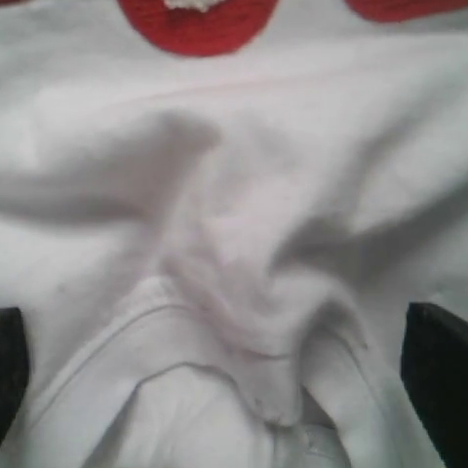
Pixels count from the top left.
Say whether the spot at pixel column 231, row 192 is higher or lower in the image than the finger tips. higher
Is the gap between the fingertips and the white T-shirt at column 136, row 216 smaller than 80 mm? yes
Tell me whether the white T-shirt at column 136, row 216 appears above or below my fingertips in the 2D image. above
